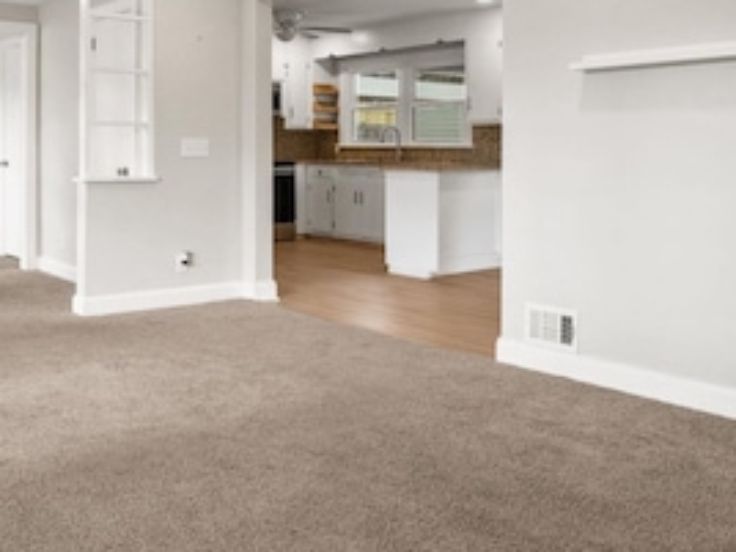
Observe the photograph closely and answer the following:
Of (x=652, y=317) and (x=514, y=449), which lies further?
(x=652, y=317)

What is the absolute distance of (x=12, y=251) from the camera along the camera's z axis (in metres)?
8.02

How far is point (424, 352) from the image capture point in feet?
15.8

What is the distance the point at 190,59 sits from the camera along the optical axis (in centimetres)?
595

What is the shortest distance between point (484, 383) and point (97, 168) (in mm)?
3512

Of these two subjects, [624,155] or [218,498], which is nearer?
[218,498]

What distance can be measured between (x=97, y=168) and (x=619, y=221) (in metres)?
3.88

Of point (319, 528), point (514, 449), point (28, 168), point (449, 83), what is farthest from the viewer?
point (449, 83)

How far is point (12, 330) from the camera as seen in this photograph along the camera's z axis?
16.7ft

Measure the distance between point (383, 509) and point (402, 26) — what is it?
7.49 m

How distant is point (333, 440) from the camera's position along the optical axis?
3.35 m

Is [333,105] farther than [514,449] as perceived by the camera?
Yes

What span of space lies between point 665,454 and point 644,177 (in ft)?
4.17

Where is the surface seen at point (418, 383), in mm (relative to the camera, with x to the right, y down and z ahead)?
(226, 486, 4202)

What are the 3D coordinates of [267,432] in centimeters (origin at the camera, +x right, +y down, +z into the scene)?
(-40, 59, 342)

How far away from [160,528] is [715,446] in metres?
2.07

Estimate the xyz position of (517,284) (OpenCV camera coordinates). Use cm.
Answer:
(76, 2, 454)

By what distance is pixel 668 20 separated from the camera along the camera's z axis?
12.4 feet

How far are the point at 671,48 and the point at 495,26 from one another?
5.00 m

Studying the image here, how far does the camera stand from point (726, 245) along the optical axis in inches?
147

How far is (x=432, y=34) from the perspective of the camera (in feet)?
29.5

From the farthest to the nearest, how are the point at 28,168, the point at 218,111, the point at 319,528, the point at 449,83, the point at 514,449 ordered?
the point at 449,83 → the point at 28,168 → the point at 218,111 → the point at 514,449 → the point at 319,528

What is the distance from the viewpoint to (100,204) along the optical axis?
5.63 meters
